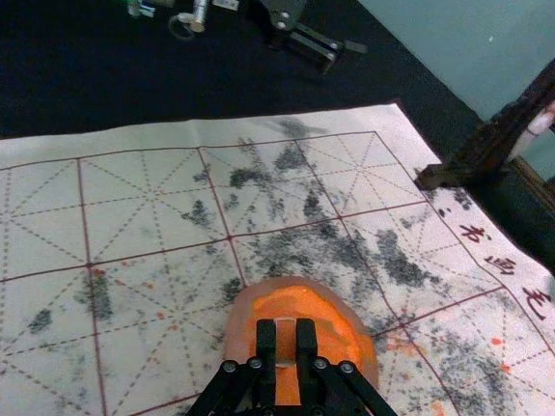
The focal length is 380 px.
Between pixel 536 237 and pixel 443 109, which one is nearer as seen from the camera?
pixel 536 237

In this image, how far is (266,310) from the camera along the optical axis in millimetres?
242

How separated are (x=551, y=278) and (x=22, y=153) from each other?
0.44m

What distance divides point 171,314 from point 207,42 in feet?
1.11

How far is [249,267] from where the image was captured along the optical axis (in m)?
0.27

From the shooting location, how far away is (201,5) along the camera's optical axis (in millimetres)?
265

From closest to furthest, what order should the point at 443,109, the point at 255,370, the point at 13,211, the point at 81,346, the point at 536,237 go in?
the point at 255,370
the point at 81,346
the point at 13,211
the point at 536,237
the point at 443,109

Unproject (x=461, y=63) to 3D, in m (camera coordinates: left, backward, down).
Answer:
(-0.235, -0.489, -0.185)

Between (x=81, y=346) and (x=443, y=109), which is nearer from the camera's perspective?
(x=81, y=346)

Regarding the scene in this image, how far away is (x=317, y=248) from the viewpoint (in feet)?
0.98

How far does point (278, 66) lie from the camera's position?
453 millimetres

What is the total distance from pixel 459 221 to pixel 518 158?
7.1 cm

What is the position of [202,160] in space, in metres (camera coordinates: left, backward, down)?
(0.066, -0.330, -0.041)

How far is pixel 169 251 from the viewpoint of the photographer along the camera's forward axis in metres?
0.27

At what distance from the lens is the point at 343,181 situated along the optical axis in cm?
35.2

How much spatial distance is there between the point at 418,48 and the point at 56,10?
469 mm

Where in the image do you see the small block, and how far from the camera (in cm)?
(286, 344), 15.2 cm

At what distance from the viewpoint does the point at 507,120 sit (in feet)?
1.05
